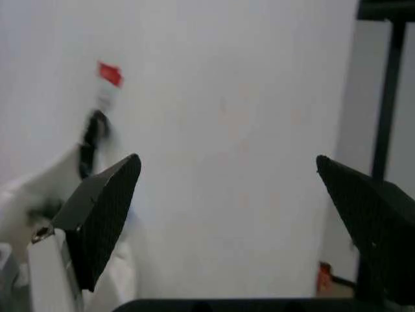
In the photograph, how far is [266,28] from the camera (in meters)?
0.45

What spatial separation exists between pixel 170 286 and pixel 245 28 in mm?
436

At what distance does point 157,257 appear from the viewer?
1.424 feet

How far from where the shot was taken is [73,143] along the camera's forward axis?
1.512 feet

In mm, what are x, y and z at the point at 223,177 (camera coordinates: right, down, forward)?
(39, 28, 438)

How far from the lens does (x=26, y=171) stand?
46.1 cm

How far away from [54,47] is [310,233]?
0.64 meters

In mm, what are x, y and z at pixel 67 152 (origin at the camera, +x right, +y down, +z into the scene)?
(-286, -10, 434)

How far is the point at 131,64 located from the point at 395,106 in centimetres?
93.5

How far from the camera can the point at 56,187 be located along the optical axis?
0.44 metres

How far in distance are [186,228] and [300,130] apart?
281mm

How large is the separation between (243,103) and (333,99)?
18.7 cm

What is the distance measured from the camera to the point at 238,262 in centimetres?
42.4

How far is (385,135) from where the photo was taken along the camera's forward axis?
2.573 feet

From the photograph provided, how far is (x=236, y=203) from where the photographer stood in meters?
0.43

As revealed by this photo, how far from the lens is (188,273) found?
42.8 cm

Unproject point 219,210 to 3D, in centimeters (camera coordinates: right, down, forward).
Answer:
(3.0, 7.9, 43.4)

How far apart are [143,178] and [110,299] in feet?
0.59
